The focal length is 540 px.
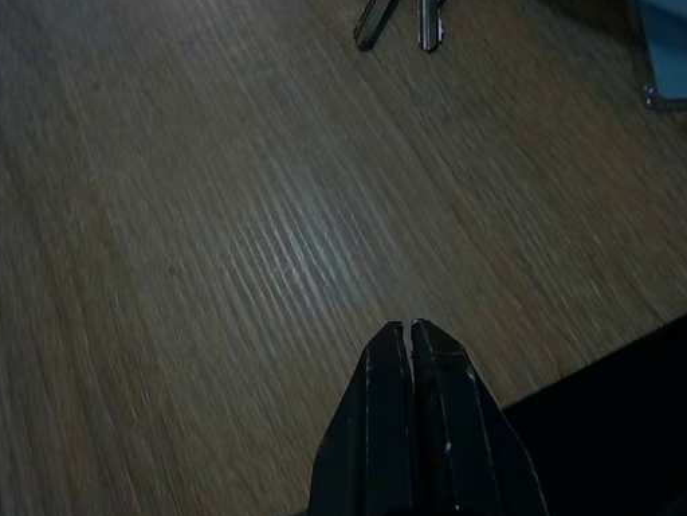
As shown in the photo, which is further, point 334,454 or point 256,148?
point 256,148

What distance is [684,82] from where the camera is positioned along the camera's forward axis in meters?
0.155

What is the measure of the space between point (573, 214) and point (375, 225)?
5.4cm

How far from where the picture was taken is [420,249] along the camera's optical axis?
0.478 feet

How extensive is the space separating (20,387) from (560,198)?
0.151m

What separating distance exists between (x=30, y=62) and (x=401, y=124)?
0.122 meters

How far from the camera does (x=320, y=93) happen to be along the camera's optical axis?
167 mm

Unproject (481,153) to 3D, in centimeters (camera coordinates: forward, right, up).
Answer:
(15.5, 3.9, 2.9)

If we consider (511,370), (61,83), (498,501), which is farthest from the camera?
(61,83)

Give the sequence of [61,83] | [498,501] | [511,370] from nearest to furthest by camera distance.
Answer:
1. [498,501]
2. [511,370]
3. [61,83]

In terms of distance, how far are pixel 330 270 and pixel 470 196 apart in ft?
0.143

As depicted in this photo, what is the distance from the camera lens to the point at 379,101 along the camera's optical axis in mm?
164

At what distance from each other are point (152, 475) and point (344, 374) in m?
0.051

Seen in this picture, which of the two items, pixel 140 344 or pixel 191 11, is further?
pixel 191 11

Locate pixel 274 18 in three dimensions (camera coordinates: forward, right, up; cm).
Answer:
(18.0, -2.2, 7.8)

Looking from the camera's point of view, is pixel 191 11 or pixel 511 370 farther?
pixel 191 11

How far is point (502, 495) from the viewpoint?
2.55 inches

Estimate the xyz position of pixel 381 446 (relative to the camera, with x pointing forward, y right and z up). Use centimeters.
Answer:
(7.1, 0.5, -2.5)

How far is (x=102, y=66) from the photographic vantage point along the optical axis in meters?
0.178

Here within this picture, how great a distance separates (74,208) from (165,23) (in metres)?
0.069

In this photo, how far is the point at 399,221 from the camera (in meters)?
0.149

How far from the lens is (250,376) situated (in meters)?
0.136

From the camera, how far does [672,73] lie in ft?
0.512
